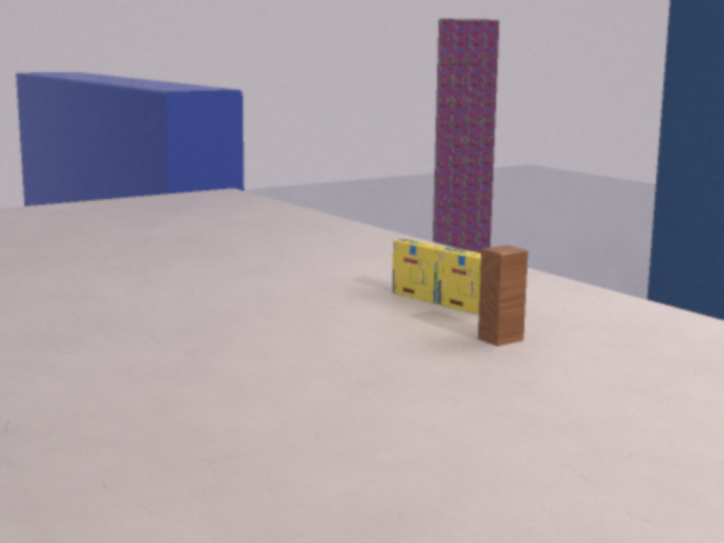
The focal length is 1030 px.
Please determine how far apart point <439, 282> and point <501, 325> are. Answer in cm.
12.1 cm
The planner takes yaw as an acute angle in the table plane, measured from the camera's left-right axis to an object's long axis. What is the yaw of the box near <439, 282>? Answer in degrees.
46°
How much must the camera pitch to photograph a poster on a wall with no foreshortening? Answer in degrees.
13°
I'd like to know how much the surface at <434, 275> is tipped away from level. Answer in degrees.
90°
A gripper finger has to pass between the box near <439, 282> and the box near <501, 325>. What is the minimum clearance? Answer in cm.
4.8 cm
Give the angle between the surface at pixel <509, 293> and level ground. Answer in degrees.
90°
